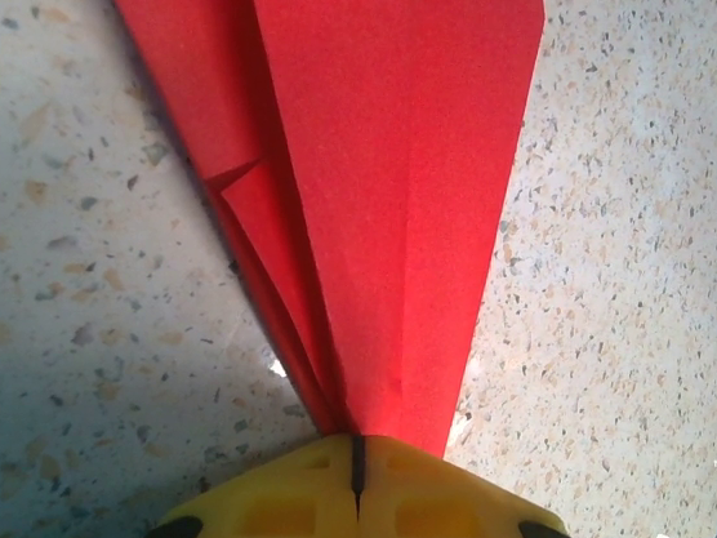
<question>Can you tell how far the point at (400, 196) is from the camera (cm)?</question>
<answer>about 9.2 centimeters</answer>
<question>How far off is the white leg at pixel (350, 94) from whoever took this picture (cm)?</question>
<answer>not found</answer>
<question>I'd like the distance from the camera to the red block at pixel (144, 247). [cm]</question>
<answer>not in view</answer>
<question>Give a pixel on a red paper, and its distance along the optical axis in cm.</question>
<answer>(391, 165), 9.0 centimeters</answer>
